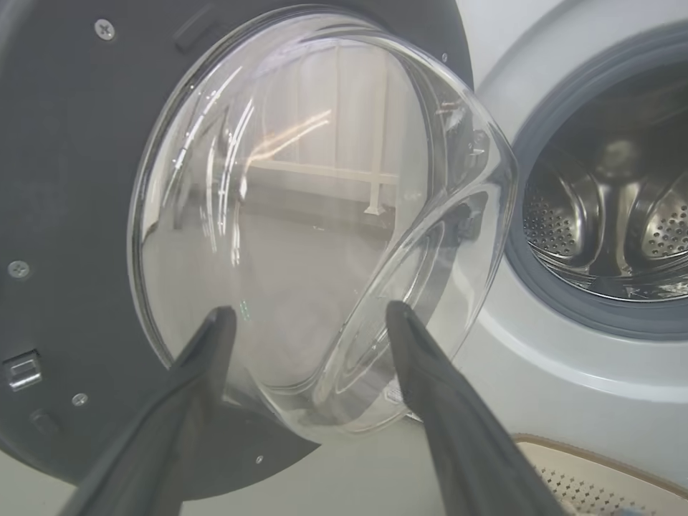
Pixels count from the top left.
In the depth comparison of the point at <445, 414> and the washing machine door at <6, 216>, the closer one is the point at <445, 414>.
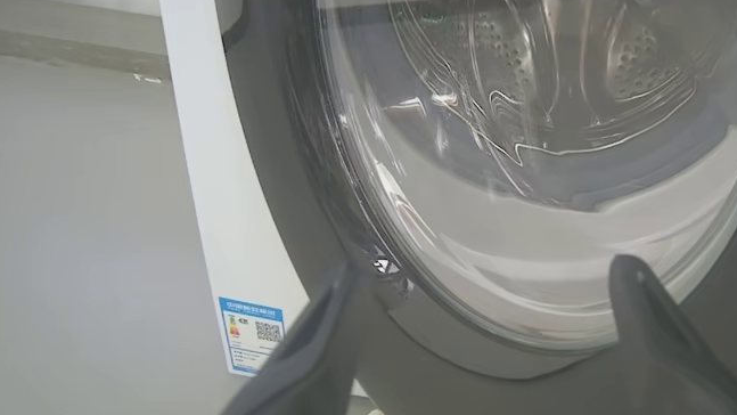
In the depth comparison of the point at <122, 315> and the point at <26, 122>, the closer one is the point at <122, 315>.
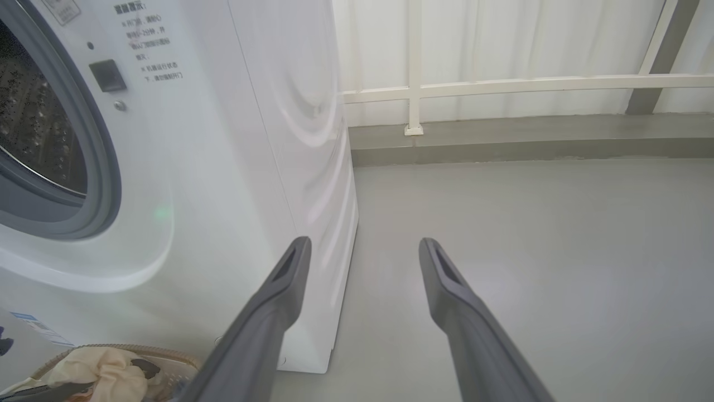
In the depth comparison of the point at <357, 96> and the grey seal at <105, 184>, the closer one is the grey seal at <105, 184>.
